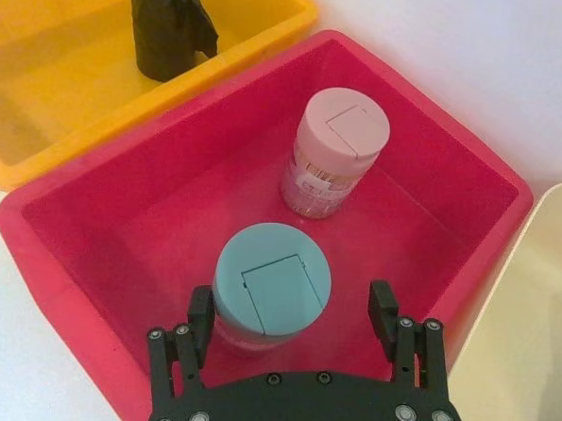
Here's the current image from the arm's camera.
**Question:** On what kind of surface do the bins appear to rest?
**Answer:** The bins appear to rest on a plain white surface.

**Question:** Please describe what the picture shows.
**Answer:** The picture shows a gripper positioned over a red bin that holds two small lidded containers, one with a blue-green lid and one with a pink lid, with parts of a yellow bin and a cream-coloured bin visible nearby.

**Question:** Note to self: check how much farther the spot at column 532, row 406 is from the camera than the spot at column 105, row 405. Answer in cm. Number only.
**Answer:** 4.4

**Question:** If I'm looking through this camera, how far away is the pink-lidded jar near column 336, row 144, in cm? Number only.
**Answer:** 19.4

**Question:** Can you tell how far the teal-lidded jar near column 272, row 289 is from the camera, in cm? Number only.
**Answer:** 15.2

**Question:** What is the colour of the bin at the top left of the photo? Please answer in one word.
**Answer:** Yellow

